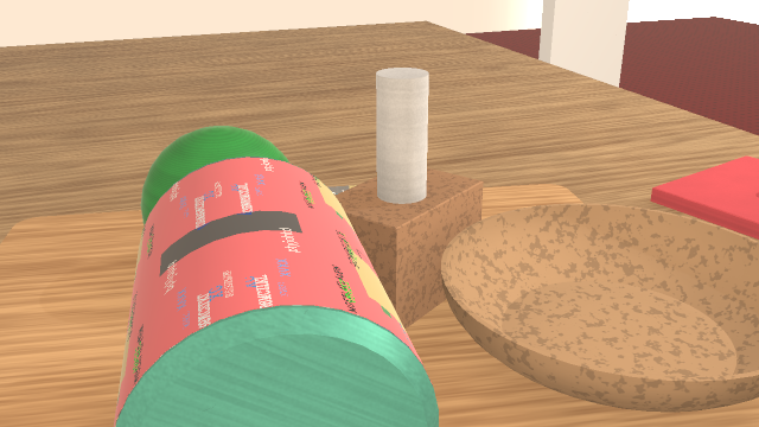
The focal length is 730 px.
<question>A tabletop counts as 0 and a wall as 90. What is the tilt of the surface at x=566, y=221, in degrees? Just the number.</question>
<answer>69</answer>
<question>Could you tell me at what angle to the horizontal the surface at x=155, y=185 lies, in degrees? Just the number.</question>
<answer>62</answer>
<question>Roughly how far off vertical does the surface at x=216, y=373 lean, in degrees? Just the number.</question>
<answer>0</answer>
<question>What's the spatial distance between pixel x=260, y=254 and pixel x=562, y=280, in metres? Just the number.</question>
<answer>0.17</answer>
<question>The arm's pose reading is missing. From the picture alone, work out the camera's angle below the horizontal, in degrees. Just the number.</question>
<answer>23</answer>
